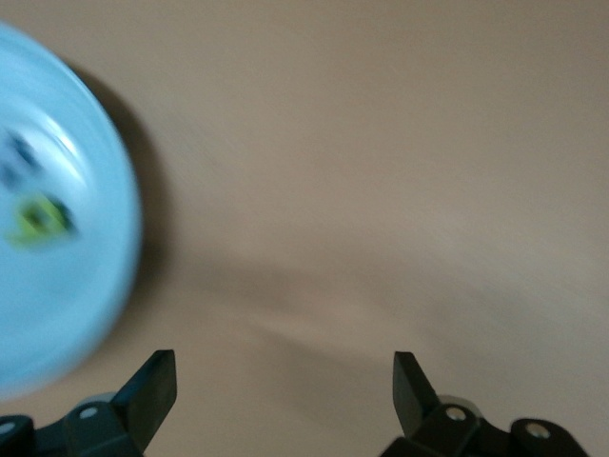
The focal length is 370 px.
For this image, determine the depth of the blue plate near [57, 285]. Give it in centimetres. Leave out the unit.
21.1

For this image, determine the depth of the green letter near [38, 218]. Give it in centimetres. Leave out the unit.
20.8

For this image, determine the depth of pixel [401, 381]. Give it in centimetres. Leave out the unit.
13.7

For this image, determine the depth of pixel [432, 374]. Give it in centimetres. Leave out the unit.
22.7

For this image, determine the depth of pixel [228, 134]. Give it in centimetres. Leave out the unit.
21.4

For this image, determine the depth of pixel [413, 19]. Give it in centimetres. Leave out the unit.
21.0

